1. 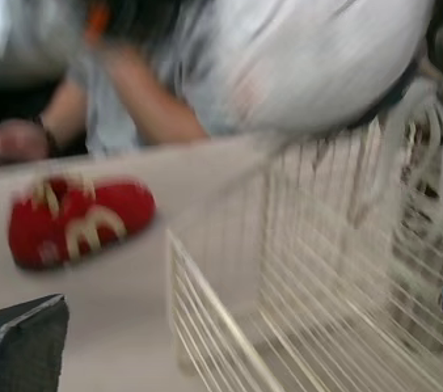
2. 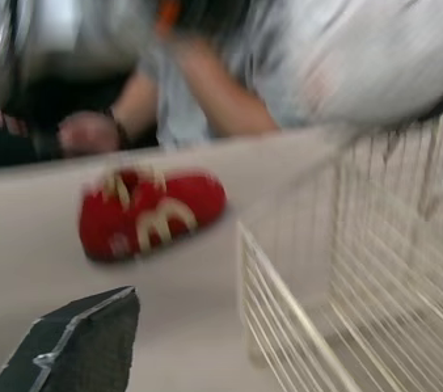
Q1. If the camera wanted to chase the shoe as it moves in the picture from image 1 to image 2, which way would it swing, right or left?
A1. right

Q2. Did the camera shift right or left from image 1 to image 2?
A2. left

